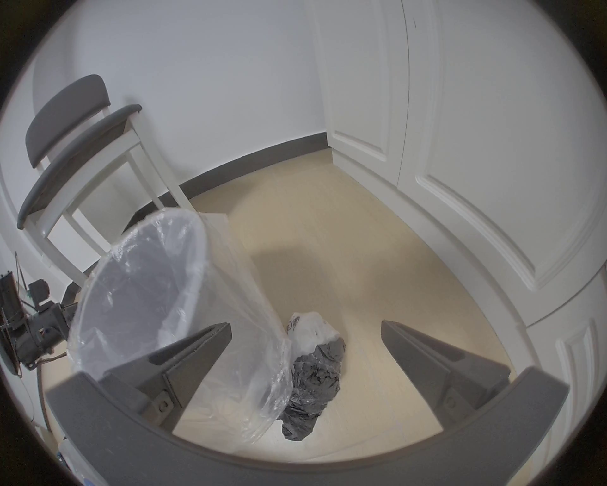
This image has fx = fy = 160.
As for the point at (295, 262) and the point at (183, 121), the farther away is the point at (183, 121).
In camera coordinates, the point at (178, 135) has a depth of 21 inches.
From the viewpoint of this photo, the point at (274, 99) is 23 inches away.
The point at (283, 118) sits 26 inches from the camera.
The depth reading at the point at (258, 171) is 31 inches.
